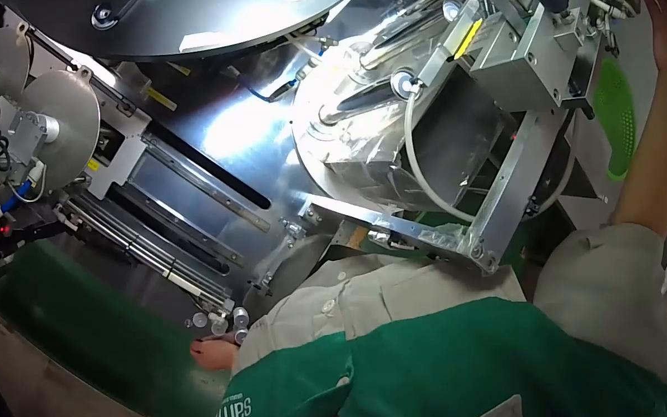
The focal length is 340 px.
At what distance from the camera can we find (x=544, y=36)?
0.631 ft

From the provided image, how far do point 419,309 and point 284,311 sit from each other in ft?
0.429

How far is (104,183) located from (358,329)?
1.516 ft

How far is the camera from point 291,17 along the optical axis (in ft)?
0.971

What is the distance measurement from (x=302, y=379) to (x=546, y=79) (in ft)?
0.934

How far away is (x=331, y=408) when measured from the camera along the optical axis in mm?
201

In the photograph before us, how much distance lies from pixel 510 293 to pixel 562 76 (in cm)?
18.6

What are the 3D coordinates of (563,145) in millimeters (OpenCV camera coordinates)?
(219, -62, 271)

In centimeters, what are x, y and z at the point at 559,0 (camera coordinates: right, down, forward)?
(16.6, -15.6, 17.7)

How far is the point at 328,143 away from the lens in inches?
24.72

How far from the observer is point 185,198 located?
106.9cm

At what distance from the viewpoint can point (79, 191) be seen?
50.4 cm

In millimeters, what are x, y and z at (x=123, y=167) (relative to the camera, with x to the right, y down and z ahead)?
(-340, -68, 478)

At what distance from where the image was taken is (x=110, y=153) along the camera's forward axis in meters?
0.467

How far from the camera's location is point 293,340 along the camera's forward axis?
10.82 inches

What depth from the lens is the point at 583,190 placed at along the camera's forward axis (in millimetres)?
325
